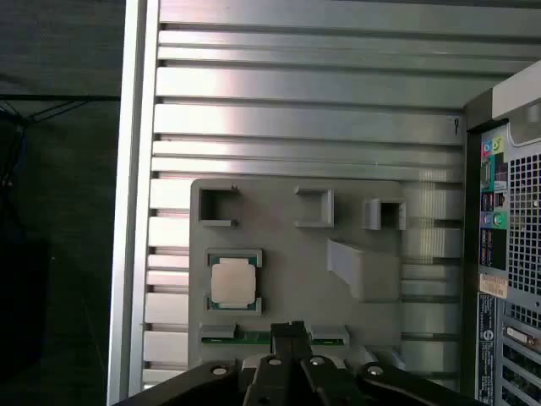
Q: How far is the cpu at [232, 282] from the surface at [468, 255], in millimetres?
A: 237 mm.
Q: Looking at this photo, what's the depth of the cpu at [232, 282], in millimetres?
A: 329 mm.
Q: How far away does the surface at [43, 62] sit from the point where this was shot, in millimetres?
A: 1237 mm.
Q: Quick check: how far is the surface at [466, 259] from the surface at [505, 53], in millimetres?
A: 225 mm.
Q: how far away is the surface at [505, 53] from the camera in this shot
I need it in millimetres.
A: 356 mm.
Q: What depth does the camera see the surface at [430, 128] at, in millimetres?
A: 354 mm.
Q: At what distance from the camera does the surface at [468, 255] appear, in millimetres?
A: 333 mm.
Q: does the surface at [466, 259] exceed 800 mm in distance from the camera
A: No.
